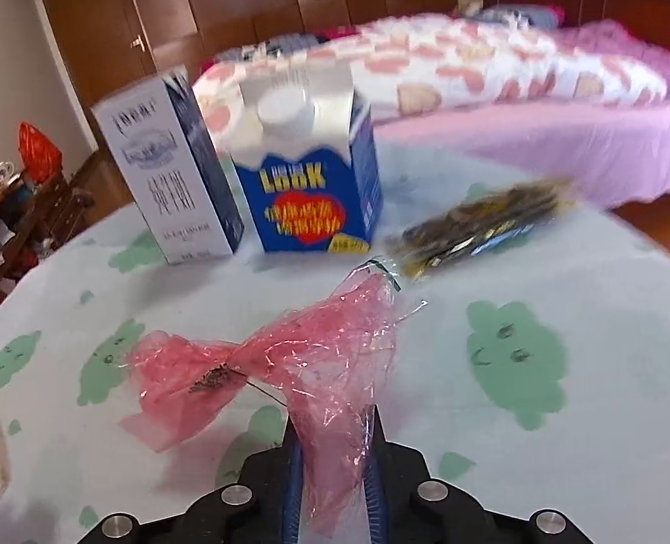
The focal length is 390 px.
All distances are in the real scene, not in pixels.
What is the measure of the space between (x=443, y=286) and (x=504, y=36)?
1452 millimetres

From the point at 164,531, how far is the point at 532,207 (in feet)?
0.776

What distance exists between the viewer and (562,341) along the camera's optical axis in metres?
0.156

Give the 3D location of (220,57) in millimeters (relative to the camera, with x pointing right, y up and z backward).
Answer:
(-576, 1134, -1759)

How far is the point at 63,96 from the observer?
108.98 inches

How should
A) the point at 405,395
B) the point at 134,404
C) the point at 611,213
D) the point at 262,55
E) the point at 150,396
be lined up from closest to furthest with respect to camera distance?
1. the point at 150,396
2. the point at 405,395
3. the point at 134,404
4. the point at 611,213
5. the point at 262,55

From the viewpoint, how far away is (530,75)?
2.786 feet

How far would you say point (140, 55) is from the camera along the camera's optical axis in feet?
9.311

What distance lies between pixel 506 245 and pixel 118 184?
2.812 meters

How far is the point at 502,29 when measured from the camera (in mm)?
1276

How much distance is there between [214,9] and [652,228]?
124.77 inches

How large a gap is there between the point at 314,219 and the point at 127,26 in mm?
3729

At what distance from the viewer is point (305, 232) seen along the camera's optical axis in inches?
9.62

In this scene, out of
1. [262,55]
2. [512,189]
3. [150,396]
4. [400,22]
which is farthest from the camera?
[400,22]

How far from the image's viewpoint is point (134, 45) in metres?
2.765

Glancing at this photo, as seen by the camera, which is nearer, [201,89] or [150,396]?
[150,396]

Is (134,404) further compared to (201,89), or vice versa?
(201,89)

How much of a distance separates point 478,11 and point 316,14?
1272 millimetres

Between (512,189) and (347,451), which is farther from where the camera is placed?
(512,189)

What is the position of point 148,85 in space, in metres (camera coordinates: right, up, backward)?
(-0.106, 0.112, -0.191)

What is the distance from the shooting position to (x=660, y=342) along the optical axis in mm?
138

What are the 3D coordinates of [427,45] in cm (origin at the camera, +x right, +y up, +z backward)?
(28.1, 70.6, -103.9)

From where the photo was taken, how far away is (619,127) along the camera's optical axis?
85.6 centimetres
